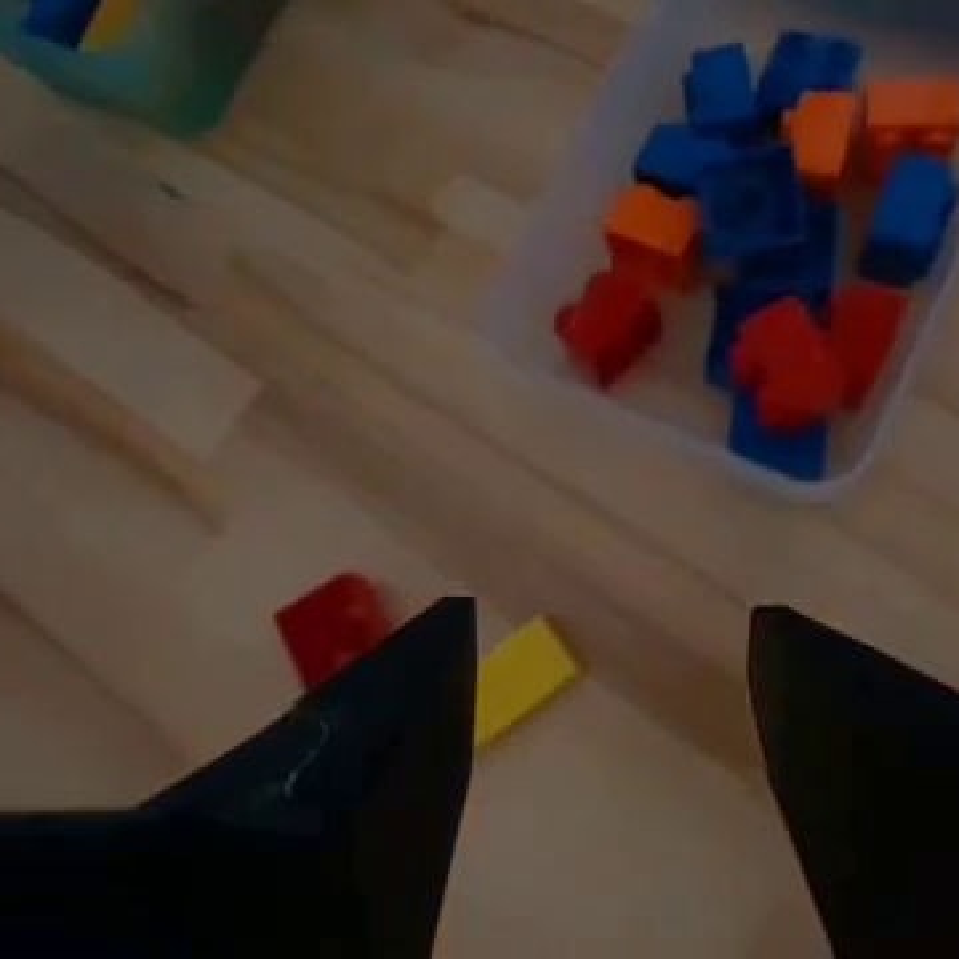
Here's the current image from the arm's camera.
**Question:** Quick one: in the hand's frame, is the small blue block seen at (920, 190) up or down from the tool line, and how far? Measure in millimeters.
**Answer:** 47 up

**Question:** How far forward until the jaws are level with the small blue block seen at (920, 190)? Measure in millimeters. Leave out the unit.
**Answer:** 206

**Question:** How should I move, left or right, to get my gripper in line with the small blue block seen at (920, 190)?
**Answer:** right

